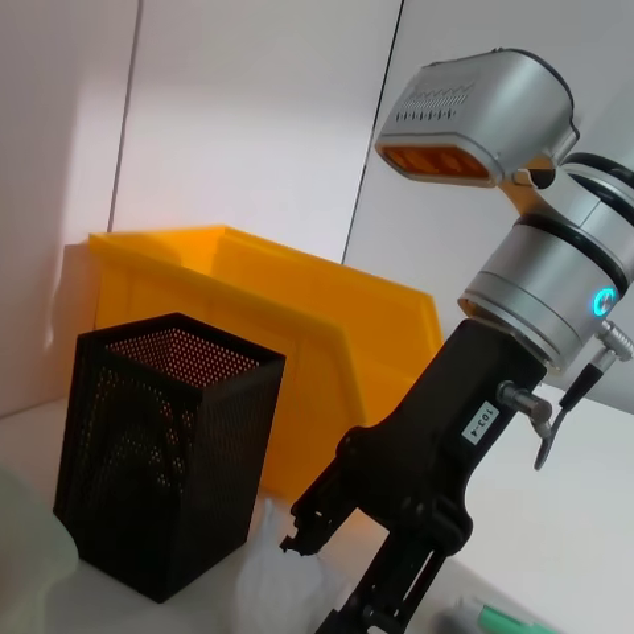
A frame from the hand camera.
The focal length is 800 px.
- the pen holder/the trash can farther from lens: the trash can
- the pen holder width: 0.10m
